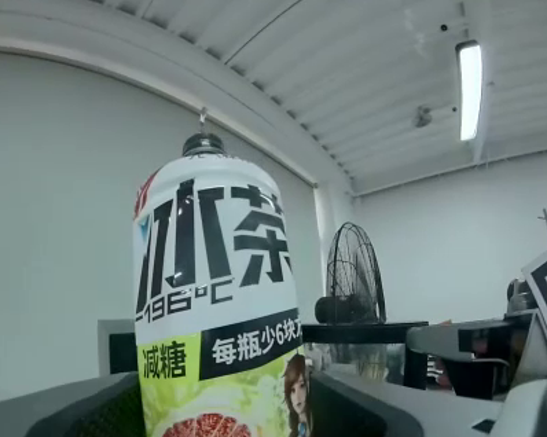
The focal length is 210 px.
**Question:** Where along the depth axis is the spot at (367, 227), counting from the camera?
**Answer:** 3.38 m

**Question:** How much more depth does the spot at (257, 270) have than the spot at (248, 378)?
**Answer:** 0.02 m

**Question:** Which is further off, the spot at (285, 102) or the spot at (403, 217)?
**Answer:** The spot at (403, 217)

